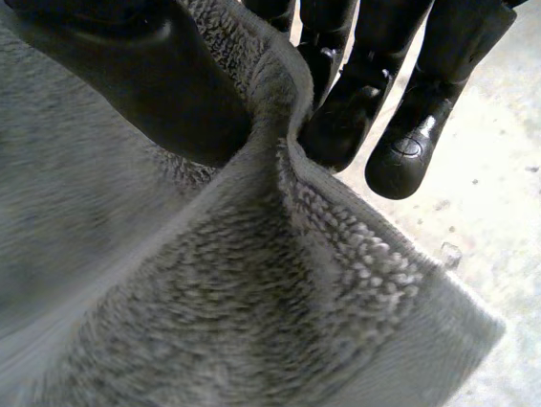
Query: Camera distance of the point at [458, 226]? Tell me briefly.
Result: Its depth is about 0.651 m.
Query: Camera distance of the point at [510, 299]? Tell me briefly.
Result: Its depth is about 0.585 m.
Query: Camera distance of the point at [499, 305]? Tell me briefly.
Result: Its depth is about 0.578 m.
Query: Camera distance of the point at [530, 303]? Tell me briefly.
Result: Its depth is about 0.580 m.
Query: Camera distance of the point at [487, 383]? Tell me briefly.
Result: Its depth is about 0.518 m.
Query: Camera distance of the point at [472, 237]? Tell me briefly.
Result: Its depth is about 0.640 m.
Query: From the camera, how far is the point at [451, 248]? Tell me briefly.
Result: About 0.629 m.
